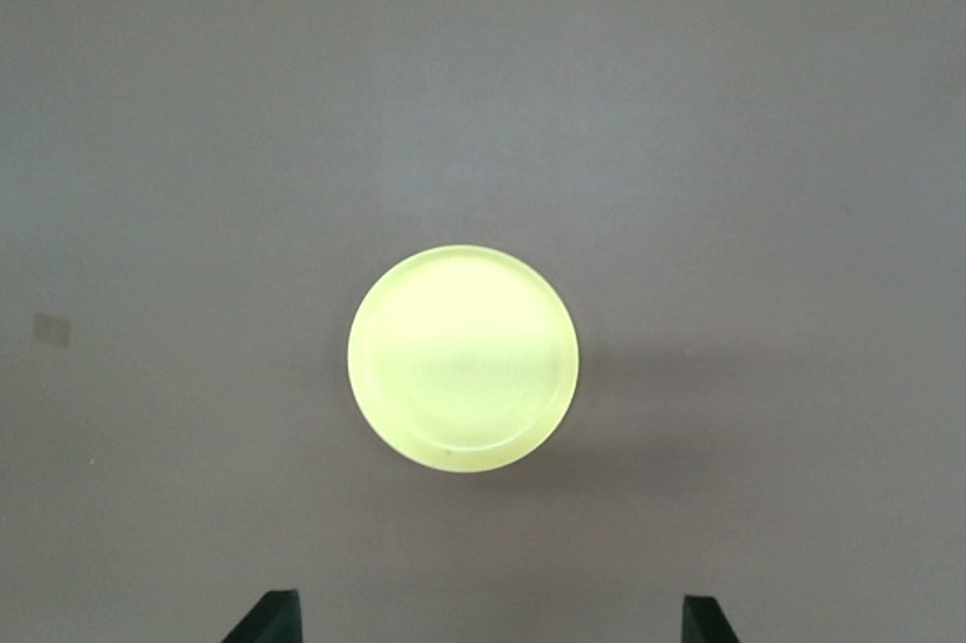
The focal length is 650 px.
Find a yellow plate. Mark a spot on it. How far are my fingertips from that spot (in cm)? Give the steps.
Where the fingertips would meet: at (497, 608), depth ≈ 16.4 cm
Yellow plate: at (462, 337), depth ≈ 53.3 cm
Ahead = object depth − fingertip depth = 53.3 − 16.4 = 36.9 cm
Right of the fingertips ≈ -5.2 cm
Down from the fingertips ≈ -8.9 cm
Distance = √(ahead² + right² + down²) = √(36.9² + (-5.2)² + (-8.9)²) = 38.3 cm
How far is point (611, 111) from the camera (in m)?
0.500
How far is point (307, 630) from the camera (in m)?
0.588
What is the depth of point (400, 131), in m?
0.502
